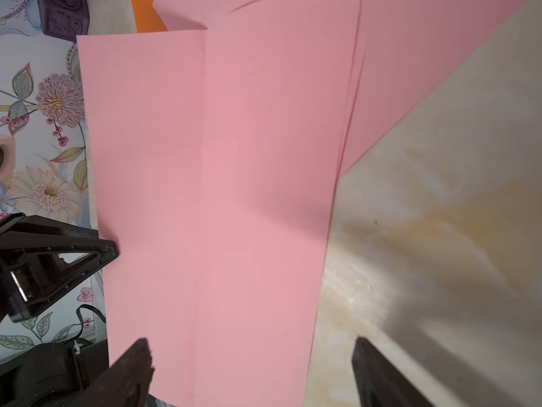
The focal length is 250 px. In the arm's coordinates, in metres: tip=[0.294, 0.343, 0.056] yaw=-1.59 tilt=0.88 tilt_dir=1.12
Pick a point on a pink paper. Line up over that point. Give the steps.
Pink paper: at (218, 134)
Where the gripper would land: (318, 315)
Offset right in the picture ~ -0.073 m
Offset up in the picture ~ 0.090 m
Picture right, in the arm's axes = (cos(yaw), sin(yaw)) = (cos(-1.59), sin(-1.59)) = (-0.019, -1.000)
Picture up, in the arm's axes = (-sin(yaw), cos(yaw)) = (1.000, -0.019)
Move = offset right * picture right + offset up * picture up = -0.073 * (-0.019, -1.000) + 0.090 * (1.000, -0.019) = (0.091, 0.071) m
New position = tip + move = (0.294, 0.343) + (0.091, 0.071) = (0.385, 0.414) m
Distance to move = sqrt(0.091**2 + 0.071**2) = 0.115 m
Already lined up (within 0.02 m)? 0.115 >= 0.02, so no
